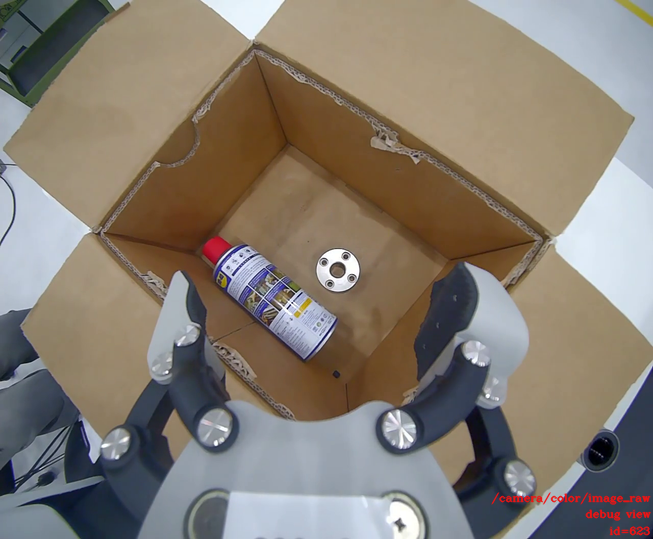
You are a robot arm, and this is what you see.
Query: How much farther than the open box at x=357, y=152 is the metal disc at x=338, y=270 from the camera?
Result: approximately 8 cm
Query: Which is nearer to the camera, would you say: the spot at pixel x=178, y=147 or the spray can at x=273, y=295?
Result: the spot at pixel x=178, y=147
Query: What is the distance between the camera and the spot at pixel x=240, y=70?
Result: approximately 22 cm
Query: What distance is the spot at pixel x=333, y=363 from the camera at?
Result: approximately 33 cm
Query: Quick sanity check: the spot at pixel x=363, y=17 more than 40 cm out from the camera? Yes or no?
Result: no
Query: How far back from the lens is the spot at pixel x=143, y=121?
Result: approximately 21 cm
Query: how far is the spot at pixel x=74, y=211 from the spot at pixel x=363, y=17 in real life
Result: approximately 31 cm
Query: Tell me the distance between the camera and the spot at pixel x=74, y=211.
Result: approximately 21 cm
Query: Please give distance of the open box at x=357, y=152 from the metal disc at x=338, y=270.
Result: approximately 15 cm
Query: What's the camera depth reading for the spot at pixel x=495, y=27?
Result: approximately 17 cm
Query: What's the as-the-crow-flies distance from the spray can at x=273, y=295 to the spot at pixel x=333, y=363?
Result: approximately 13 cm
